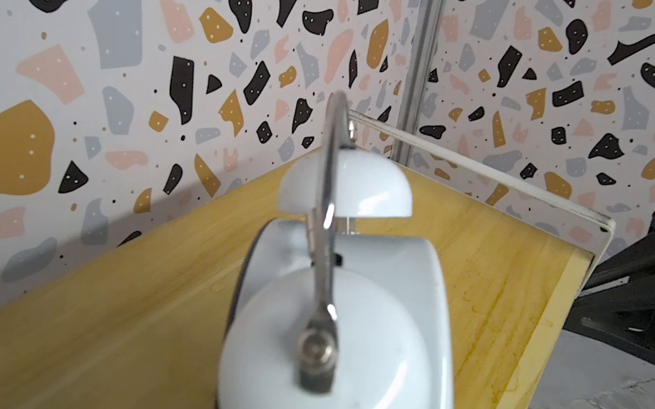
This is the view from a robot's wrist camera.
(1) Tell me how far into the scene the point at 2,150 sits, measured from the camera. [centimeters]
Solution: 29.0 cm
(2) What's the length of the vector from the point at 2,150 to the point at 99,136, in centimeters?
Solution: 7.2 cm
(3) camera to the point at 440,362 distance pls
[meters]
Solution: 0.086 m
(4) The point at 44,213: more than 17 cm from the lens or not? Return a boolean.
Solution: true
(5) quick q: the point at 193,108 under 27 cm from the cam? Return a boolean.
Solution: false
